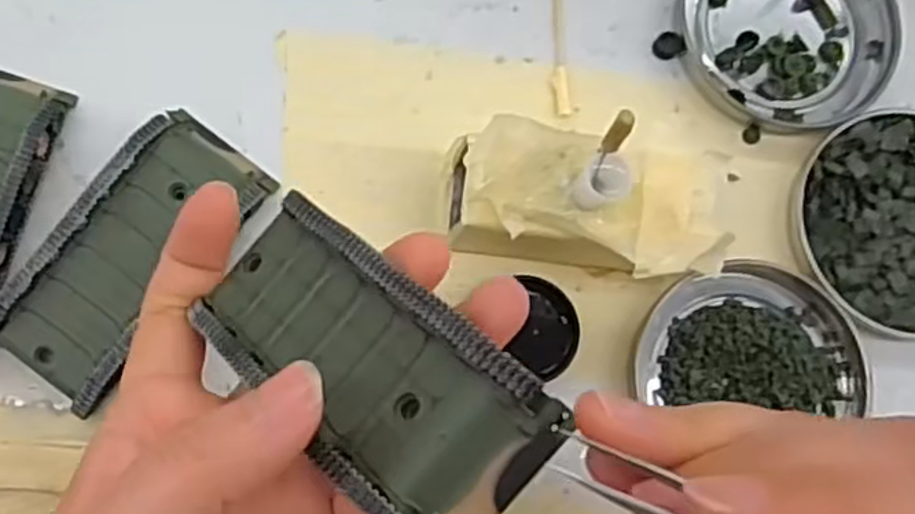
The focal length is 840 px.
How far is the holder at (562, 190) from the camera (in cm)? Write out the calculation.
Edge pixels: (449, 194), (730, 237)
Real size ≈ 9.1 cm
Size in pixels = sqrt((730 - 449)^2 + (237 - 194)^2) = 284 px
Depth = focal length * real size / size in pixels = 840 * 9.1 / 284 = 26.9 cm
